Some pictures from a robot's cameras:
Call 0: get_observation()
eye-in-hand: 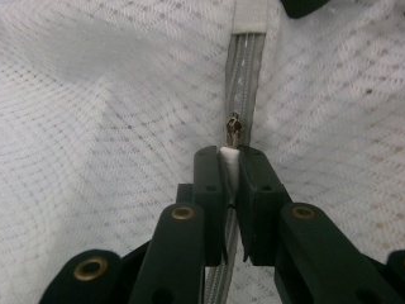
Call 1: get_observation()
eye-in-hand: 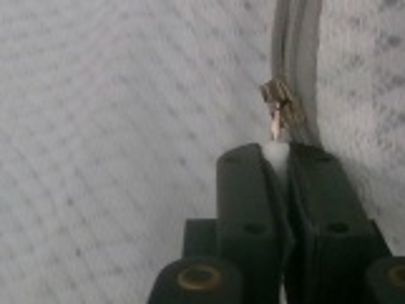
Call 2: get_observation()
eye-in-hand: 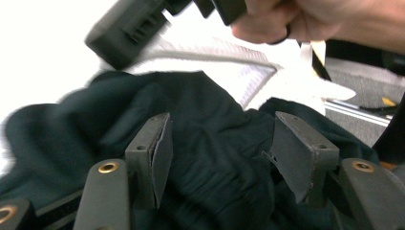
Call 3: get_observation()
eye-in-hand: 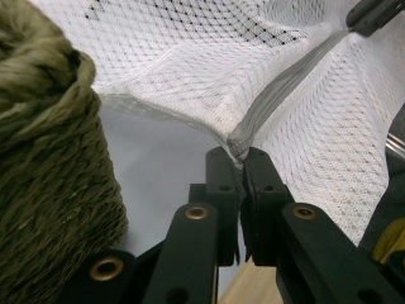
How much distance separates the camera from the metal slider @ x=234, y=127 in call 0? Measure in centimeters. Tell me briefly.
10.6 cm or so.
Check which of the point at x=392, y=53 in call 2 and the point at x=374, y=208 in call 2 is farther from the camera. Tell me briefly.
The point at x=392, y=53 in call 2, it's more distant.
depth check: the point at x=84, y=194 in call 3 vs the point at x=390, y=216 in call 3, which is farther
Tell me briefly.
It would be the point at x=390, y=216 in call 3.
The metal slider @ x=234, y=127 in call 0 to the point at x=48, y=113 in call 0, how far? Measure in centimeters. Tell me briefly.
Close to 12.6 cm.
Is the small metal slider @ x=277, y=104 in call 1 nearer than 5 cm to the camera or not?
no
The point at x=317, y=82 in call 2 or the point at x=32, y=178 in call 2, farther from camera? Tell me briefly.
The point at x=317, y=82 in call 2 is more distant.
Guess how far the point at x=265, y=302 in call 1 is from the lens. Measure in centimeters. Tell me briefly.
The camera is 7.7 cm from the point at x=265, y=302 in call 1.
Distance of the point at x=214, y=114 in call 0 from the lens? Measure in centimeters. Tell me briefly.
11.4 cm from the camera.
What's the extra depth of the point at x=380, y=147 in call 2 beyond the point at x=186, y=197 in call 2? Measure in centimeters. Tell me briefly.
Just about 27.0 cm.
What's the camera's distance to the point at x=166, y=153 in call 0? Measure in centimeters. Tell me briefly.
12.3 cm from the camera.
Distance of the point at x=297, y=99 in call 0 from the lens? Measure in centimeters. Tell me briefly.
About 10.2 cm.
